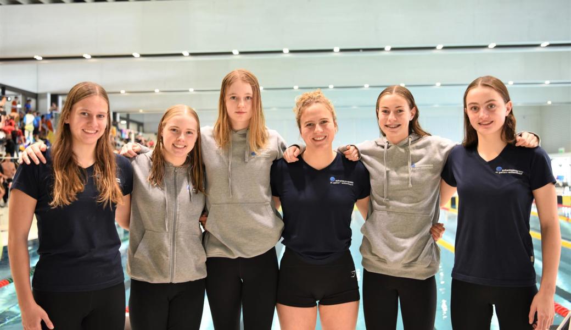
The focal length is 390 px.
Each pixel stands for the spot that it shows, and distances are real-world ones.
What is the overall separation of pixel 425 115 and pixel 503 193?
68.3ft

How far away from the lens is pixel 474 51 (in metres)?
9.09

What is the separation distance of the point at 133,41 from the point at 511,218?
865 centimetres

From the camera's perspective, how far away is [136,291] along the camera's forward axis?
7.22ft

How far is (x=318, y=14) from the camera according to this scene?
336 inches

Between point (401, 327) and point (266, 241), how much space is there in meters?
2.25

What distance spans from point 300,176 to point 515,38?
8167 mm

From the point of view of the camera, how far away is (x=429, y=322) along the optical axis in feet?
7.36

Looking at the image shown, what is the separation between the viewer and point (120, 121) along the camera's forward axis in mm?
19500

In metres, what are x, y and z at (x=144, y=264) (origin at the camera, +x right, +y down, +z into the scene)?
(-0.78, 0.55, 2.19)

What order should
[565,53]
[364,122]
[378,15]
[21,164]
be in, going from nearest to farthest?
1. [21,164]
2. [378,15]
3. [565,53]
4. [364,122]

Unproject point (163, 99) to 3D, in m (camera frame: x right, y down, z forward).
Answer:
(-5.30, -2.86, 17.19)

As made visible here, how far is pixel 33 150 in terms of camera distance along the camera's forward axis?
191 centimetres

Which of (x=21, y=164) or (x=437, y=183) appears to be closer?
(x=21, y=164)

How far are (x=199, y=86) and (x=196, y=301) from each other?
38.8 ft

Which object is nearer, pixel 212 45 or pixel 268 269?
pixel 268 269

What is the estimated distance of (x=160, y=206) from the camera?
2242 millimetres

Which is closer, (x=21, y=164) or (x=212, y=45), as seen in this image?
(x=21, y=164)

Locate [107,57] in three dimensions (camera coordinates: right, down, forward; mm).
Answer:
(-4185, -2521, 9258)

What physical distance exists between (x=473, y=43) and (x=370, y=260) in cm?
775

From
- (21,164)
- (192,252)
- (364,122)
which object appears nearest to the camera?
(21,164)

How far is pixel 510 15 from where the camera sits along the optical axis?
8.31 meters

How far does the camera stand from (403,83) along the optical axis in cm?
1303
